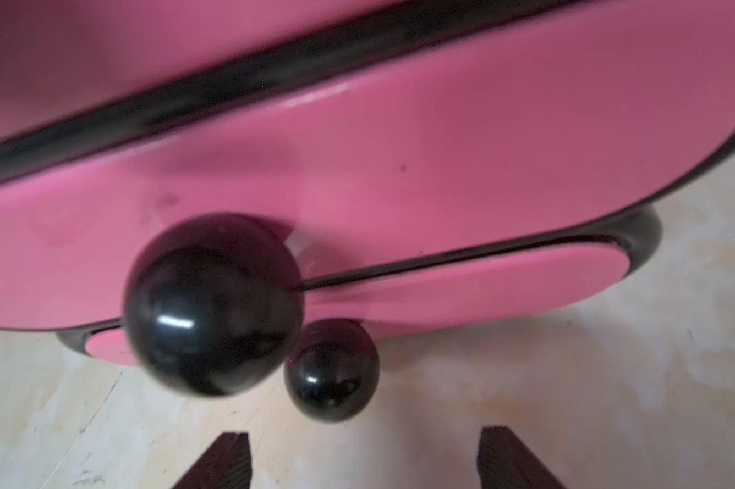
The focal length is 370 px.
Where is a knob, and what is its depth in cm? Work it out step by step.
Pixel: (214, 298)
Opposite edges: (151, 243), (276, 368)
Apparent size = sqrt((276 - 151)^2 + (368 - 243)^2) = 177 px
Actual size ≈ 3.0 cm
Depth = focal length * actual size / apparent size = 370 * 3.0 / 177 = 6.3 cm
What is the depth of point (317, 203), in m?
0.068
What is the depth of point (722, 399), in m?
0.118
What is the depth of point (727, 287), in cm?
13.0
